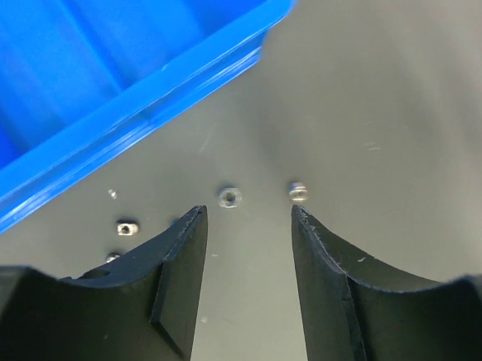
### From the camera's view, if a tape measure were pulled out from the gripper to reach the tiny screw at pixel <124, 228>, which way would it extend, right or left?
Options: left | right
left

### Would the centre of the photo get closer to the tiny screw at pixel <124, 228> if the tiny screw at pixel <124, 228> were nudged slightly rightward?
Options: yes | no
yes

